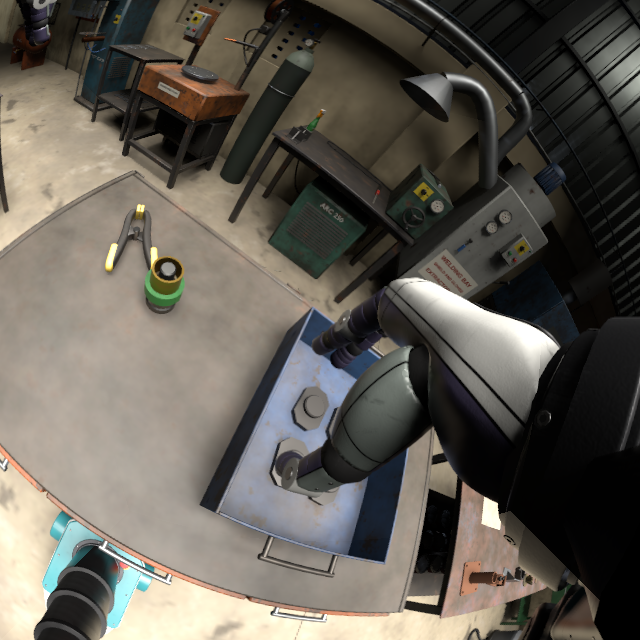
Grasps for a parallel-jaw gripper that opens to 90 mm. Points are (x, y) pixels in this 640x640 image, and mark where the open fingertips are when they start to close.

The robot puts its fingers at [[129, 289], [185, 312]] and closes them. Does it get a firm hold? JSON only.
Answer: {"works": false, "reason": "slips"}

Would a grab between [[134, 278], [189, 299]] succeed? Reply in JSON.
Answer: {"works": true}

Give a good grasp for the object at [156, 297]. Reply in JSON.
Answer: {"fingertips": [[141, 278], [188, 289]]}

